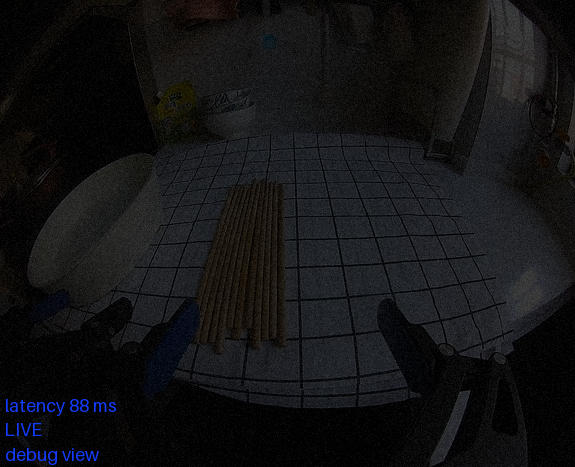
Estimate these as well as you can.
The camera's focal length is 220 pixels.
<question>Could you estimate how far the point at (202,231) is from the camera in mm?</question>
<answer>272 millimetres</answer>
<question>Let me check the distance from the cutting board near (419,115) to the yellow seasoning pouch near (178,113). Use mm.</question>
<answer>618 millimetres</answer>
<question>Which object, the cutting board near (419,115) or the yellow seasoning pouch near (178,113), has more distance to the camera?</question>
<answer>the yellow seasoning pouch</answer>
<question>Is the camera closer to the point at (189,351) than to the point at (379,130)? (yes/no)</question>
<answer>yes</answer>
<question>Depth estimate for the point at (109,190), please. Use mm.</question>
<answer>332 millimetres</answer>
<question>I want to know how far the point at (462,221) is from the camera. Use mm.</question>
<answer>258 millimetres</answer>
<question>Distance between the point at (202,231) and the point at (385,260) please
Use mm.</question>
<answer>226 millimetres</answer>
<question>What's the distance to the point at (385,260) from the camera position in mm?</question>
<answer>229 millimetres</answer>
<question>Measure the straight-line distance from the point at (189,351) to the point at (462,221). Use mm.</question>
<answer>388 millimetres</answer>
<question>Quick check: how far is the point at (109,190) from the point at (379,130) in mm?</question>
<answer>661 millimetres</answer>
